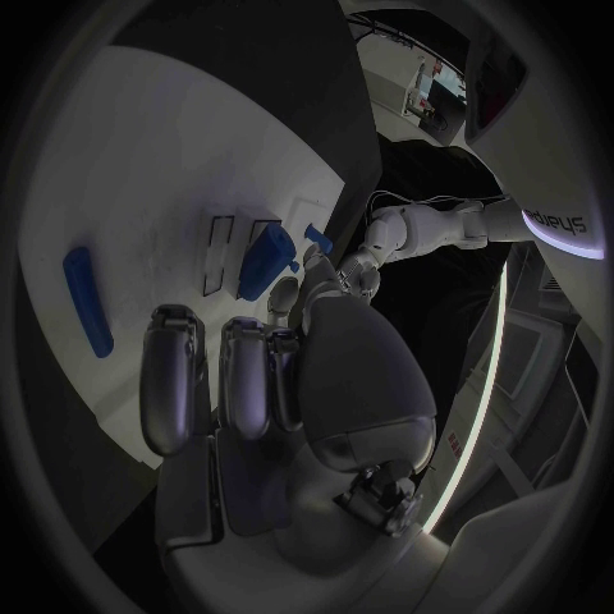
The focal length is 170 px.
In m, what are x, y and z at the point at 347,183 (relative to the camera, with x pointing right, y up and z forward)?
(0.093, 0.206, 0.319)

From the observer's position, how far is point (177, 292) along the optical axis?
10.8 cm

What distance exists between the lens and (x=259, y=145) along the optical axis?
107mm

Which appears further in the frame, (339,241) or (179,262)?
(339,241)

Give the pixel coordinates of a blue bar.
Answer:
(86, 301)

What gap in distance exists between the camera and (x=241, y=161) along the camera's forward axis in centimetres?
10.3

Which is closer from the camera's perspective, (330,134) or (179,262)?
(179,262)

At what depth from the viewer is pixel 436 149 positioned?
37.15 inches

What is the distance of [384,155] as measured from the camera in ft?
3.379

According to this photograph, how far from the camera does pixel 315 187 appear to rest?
215mm

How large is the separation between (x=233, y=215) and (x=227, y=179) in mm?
22

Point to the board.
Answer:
(154, 154)

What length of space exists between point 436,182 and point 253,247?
1.501m

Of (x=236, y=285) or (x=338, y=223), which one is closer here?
(x=236, y=285)

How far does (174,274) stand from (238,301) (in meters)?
0.108

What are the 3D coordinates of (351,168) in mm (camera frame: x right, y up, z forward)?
(95, 219, 291)

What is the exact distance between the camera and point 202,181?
0.283 ft

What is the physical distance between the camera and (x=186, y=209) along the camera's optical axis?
3.39 inches

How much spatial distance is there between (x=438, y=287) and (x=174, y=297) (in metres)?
1.257
